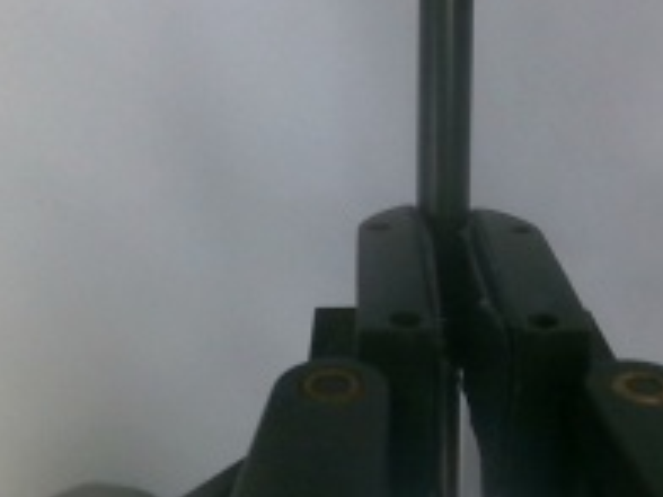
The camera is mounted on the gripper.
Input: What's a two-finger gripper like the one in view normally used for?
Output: Grasping and holding objects
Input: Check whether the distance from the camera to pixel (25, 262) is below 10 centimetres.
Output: No.
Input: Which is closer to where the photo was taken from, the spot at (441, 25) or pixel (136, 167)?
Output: The spot at (441, 25).
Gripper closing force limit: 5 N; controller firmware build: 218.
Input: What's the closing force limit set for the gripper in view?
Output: The gripper's closing force limit is 5 N.
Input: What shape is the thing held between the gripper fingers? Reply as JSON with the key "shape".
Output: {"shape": "thin straight rod"}
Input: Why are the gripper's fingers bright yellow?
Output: They aren't yellow; the gripper's fingers are black or dark grey.
